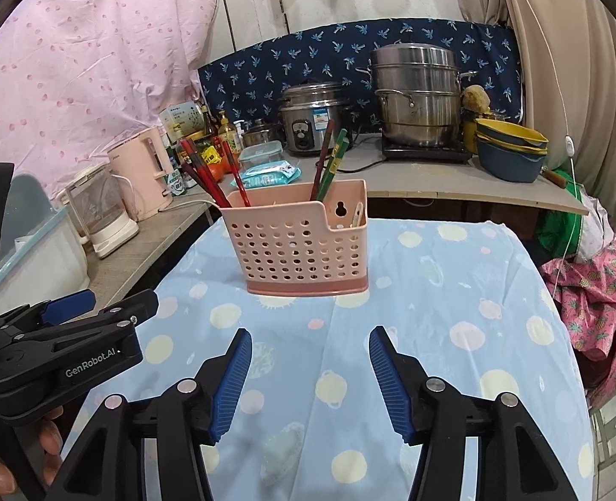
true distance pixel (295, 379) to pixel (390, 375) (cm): 21.8
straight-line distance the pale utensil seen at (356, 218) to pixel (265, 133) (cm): 84.2
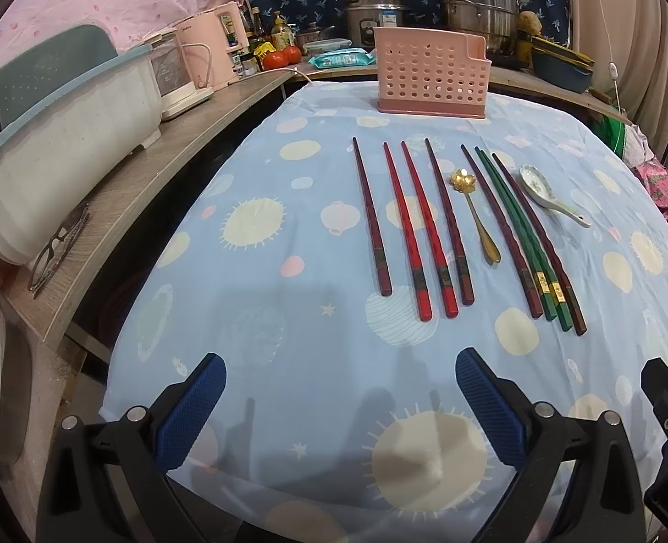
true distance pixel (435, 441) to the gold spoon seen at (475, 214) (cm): 19.1
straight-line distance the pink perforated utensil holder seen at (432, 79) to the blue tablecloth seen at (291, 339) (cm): 41.0
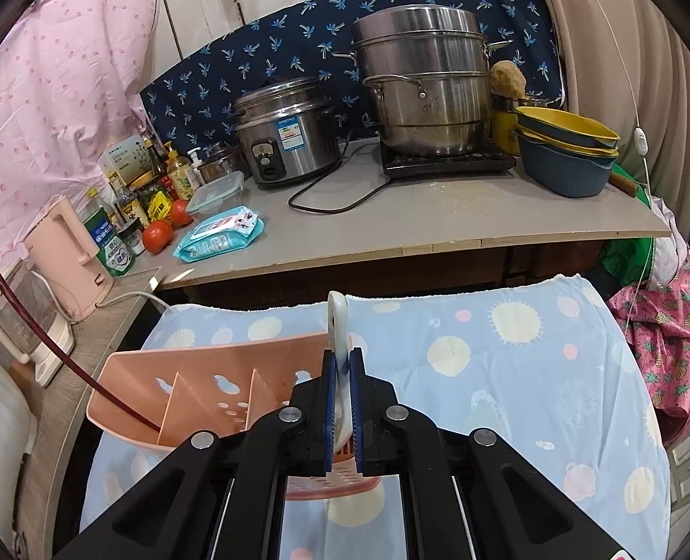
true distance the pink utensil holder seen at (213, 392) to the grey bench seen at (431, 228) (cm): 35.6
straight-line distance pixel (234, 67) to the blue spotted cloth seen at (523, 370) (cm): 103.8
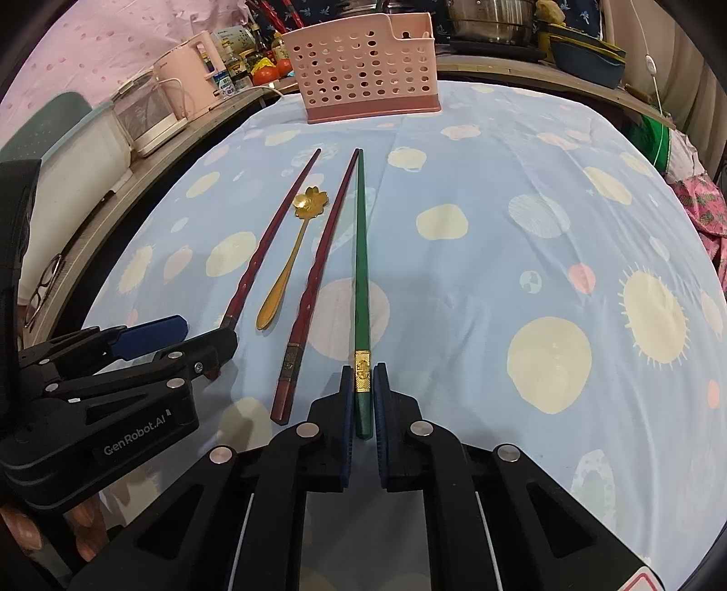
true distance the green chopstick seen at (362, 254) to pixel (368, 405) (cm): 8.8
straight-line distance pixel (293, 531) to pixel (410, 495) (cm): 7.0
